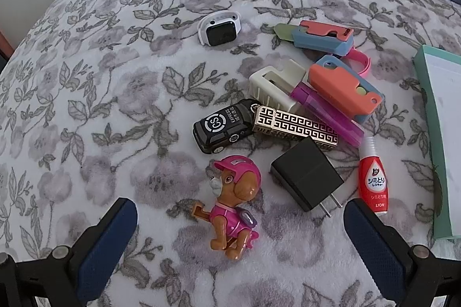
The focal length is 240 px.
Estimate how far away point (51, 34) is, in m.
0.40
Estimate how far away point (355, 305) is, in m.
0.16
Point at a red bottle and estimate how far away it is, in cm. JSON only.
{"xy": [373, 184], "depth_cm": 18.7}
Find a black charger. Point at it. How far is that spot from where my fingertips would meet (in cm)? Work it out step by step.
Where the fingertips would meet: at (238, 193), depth ≈ 13.1 cm
Black charger: at (305, 171), depth ≈ 19.1 cm
Ahead = object depth - fingertip depth = 19.1 - 13.1 = 6.0 cm
Right of the fingertips ≈ 5.4 cm
Down from the fingertips ≈ -0.1 cm
Total distance = √(ahead² + right² + down²) = √(6.0² + 5.4² + (-0.1)²) = 8.1 cm
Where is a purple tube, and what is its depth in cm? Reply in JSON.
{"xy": [303, 93], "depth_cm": 21.4}
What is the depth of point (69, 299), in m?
0.04
